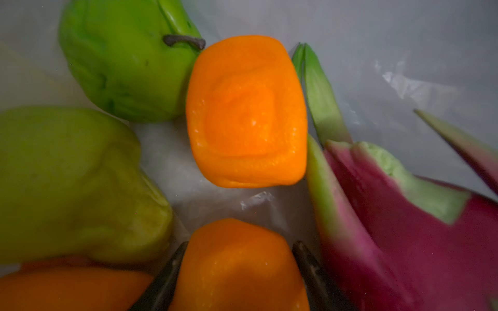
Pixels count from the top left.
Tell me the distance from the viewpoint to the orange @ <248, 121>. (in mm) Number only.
69

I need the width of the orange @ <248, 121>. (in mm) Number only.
50

